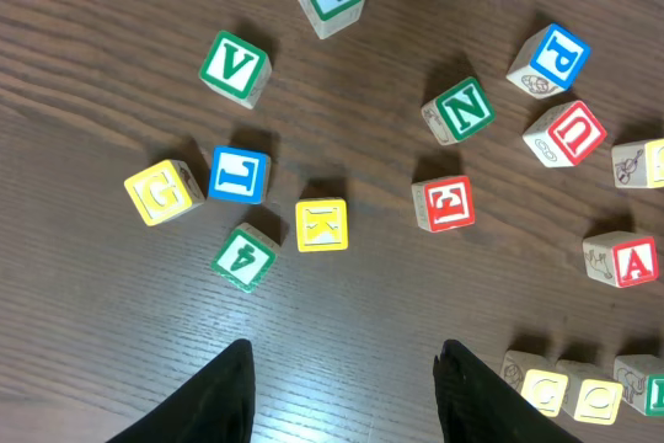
breadth of the yellow cube at x=321, y=213 ... 2.9 cm
direct distance the blue-faced cube at x=553, y=54–the yellow cube at x=321, y=213 ... 17.0 cm
the blue-faced cube at x=553, y=54 width estimate ... 3.9 cm
